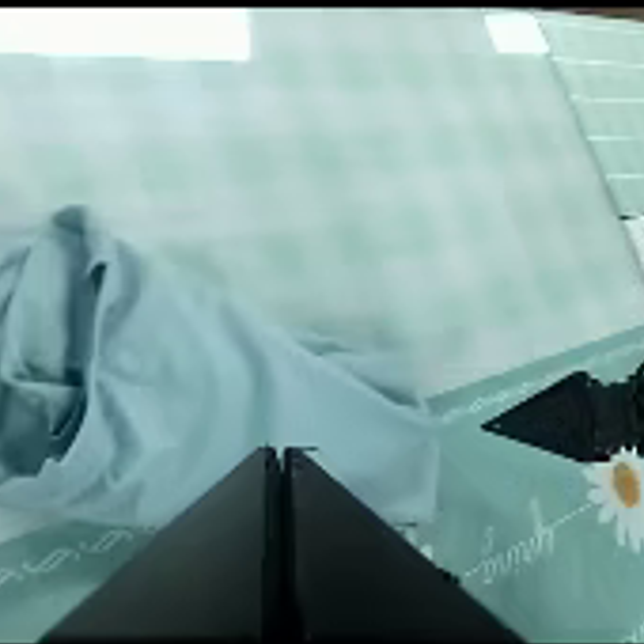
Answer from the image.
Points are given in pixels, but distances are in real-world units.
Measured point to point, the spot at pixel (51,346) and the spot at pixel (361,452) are 236 millimeters apart.
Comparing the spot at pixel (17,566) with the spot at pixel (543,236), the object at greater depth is the spot at pixel (543,236).
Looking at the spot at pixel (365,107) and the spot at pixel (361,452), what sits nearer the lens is the spot at pixel (361,452).
